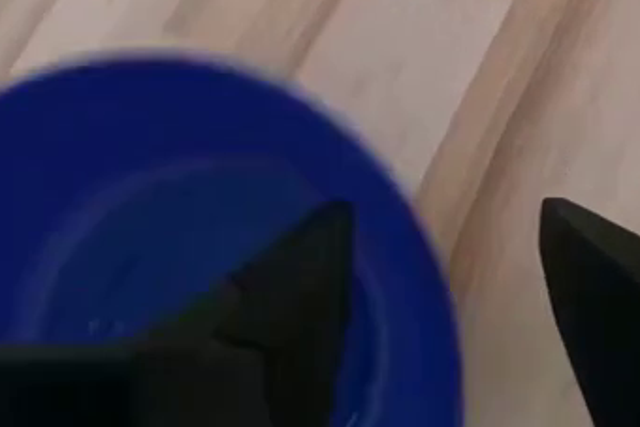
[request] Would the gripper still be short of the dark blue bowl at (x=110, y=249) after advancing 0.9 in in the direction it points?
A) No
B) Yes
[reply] B)
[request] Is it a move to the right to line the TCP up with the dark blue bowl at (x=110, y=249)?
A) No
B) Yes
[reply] A)
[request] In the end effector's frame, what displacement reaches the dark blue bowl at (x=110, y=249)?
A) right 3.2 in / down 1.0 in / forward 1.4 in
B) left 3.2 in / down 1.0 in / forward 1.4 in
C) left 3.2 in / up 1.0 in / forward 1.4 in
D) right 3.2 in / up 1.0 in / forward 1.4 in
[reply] B)
